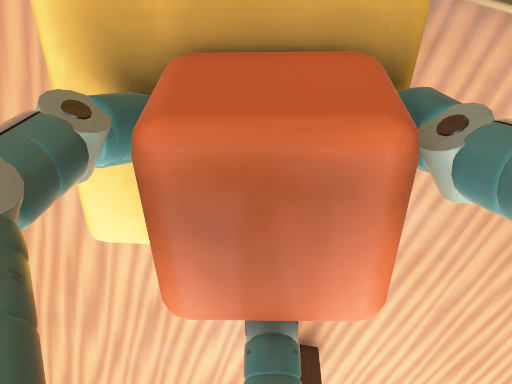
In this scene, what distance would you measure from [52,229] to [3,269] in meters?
0.256

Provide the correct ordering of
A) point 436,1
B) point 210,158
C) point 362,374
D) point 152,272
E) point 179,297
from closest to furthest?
point 210,158
point 179,297
point 436,1
point 152,272
point 362,374

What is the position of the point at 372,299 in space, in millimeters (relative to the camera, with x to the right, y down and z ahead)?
(29, 26, 109)

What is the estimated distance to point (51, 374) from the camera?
0.403 m

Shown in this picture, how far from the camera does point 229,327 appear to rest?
35.6cm

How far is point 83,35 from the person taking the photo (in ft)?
0.400

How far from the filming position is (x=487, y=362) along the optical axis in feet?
1.229

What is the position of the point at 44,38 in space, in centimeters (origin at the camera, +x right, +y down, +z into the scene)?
(-5.9, -4.3, 12.4)

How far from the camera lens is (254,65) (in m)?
0.108

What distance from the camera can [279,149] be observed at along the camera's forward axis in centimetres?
8.5

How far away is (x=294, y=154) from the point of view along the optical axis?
3.35 inches

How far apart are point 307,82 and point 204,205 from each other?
0.118 ft

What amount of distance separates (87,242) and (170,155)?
0.801 feet

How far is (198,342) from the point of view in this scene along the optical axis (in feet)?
1.211

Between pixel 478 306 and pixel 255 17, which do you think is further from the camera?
pixel 478 306

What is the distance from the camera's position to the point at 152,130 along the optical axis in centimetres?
8.6

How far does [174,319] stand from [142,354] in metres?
0.058

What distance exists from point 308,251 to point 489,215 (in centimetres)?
22.8

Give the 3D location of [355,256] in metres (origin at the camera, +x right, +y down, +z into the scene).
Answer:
(0.022, 0.014, 0.100)

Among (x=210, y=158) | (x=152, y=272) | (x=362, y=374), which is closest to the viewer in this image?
(x=210, y=158)

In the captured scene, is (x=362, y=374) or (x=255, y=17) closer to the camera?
(x=255, y=17)

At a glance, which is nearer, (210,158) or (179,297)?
(210,158)

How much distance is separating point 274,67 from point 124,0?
1.76 inches
